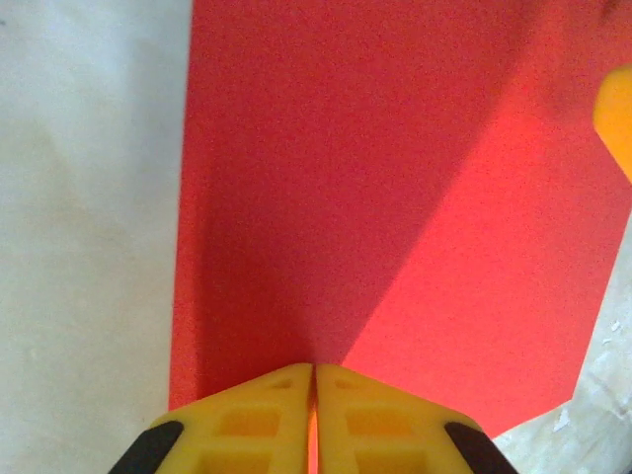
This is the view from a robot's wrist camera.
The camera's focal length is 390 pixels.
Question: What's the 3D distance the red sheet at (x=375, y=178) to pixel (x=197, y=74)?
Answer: 4.4 cm

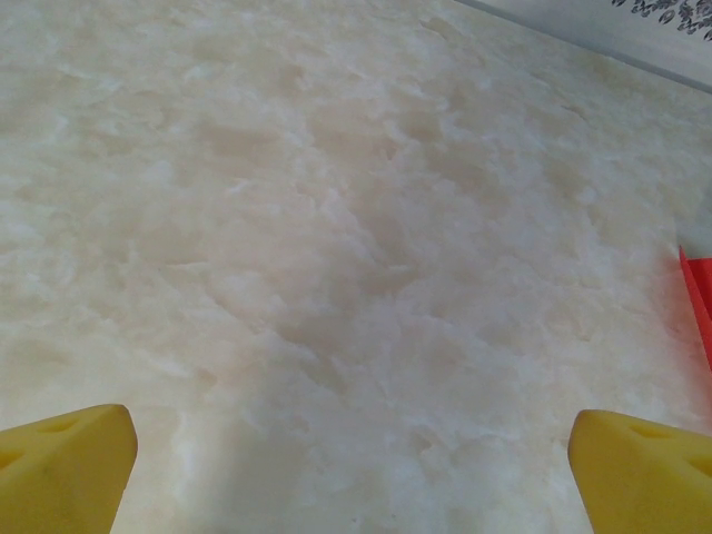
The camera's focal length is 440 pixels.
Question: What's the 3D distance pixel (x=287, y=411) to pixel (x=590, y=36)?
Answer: 53.0 cm

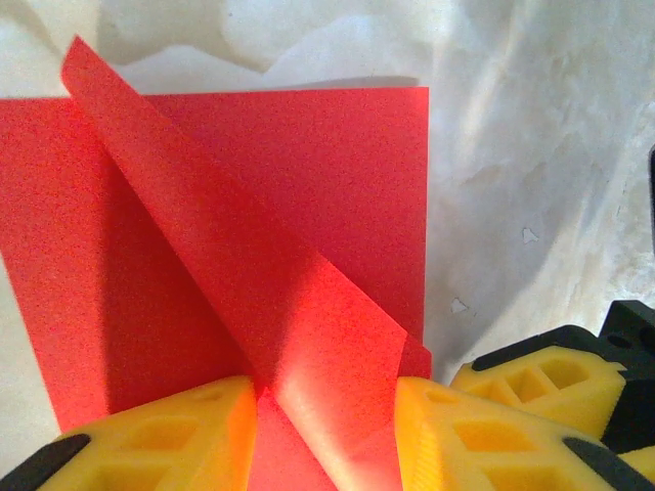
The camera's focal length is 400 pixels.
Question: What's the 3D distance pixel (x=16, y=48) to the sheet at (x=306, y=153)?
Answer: 5.3 cm

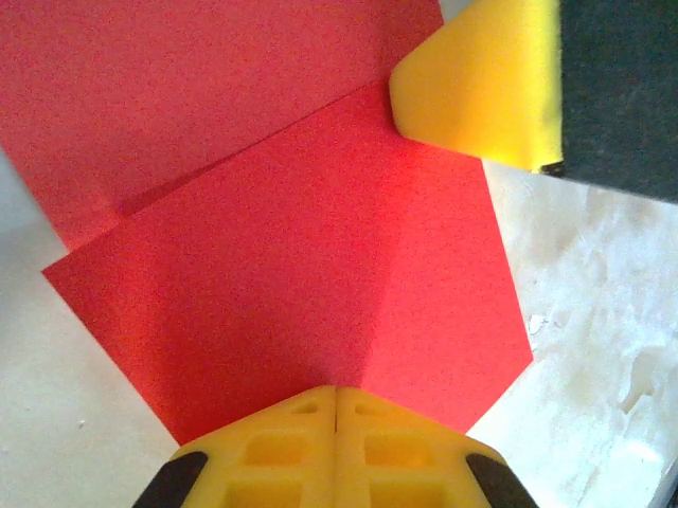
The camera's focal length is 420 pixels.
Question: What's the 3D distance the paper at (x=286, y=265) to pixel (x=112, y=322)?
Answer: 3.3 cm

